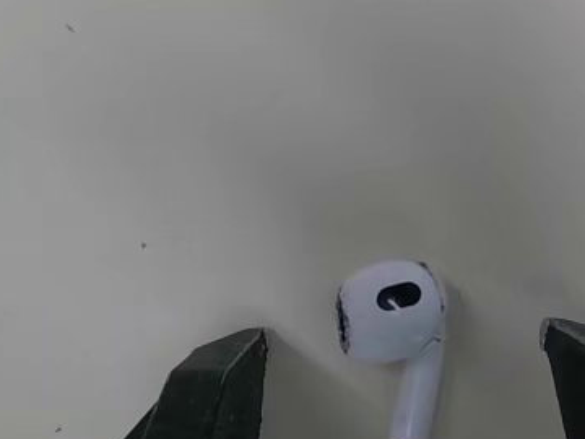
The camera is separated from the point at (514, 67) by 10.8 centimetres.
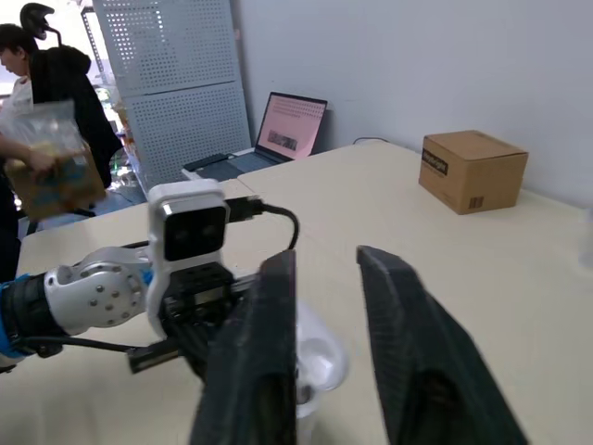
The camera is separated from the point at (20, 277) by 28.2 centimetres.
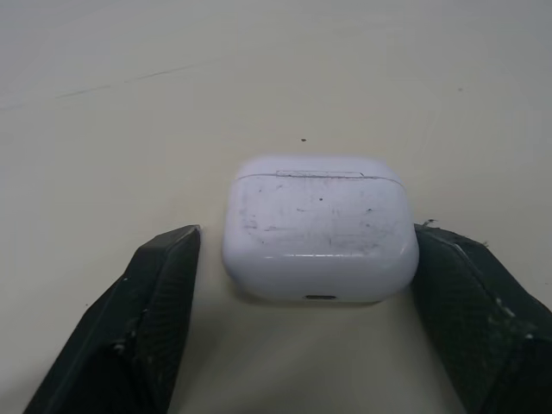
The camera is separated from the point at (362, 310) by 9.8 centimetres.
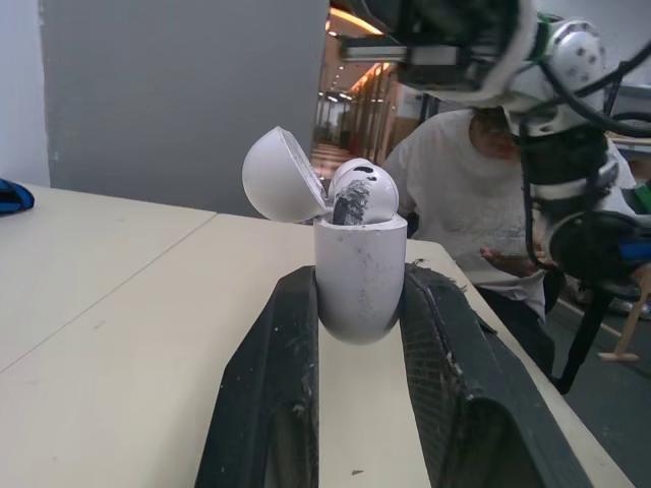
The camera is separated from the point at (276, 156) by 8.9 centimetres.
